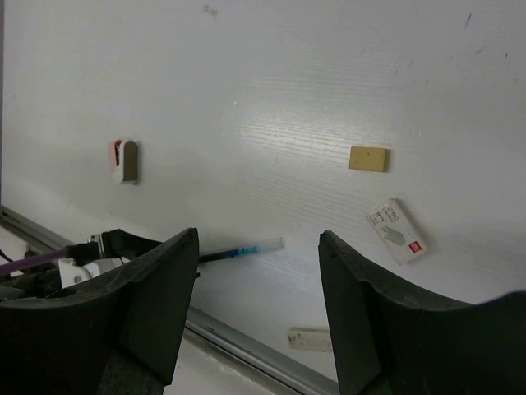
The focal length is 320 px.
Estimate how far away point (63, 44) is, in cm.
55.2
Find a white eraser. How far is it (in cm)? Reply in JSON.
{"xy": [388, 220], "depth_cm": 29.6}
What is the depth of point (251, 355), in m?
0.404
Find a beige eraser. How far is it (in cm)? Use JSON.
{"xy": [366, 158], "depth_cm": 30.4}
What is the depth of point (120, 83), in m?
0.485
